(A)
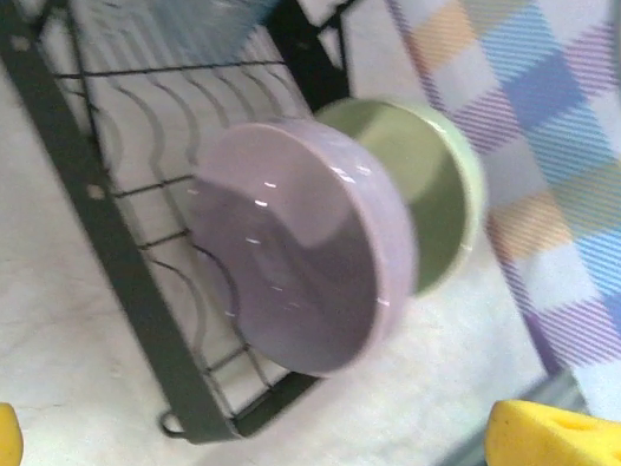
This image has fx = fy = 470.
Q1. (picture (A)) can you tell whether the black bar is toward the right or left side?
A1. left

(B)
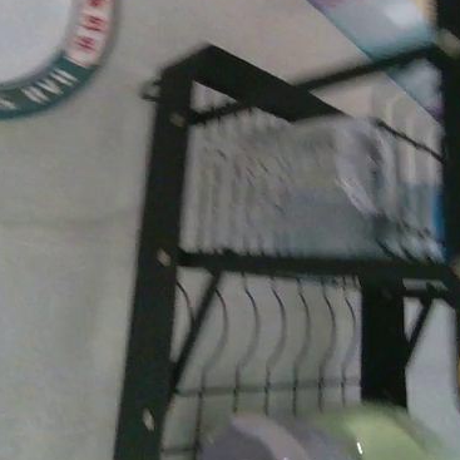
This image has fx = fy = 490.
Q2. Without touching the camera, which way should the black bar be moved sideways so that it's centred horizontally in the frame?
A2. left

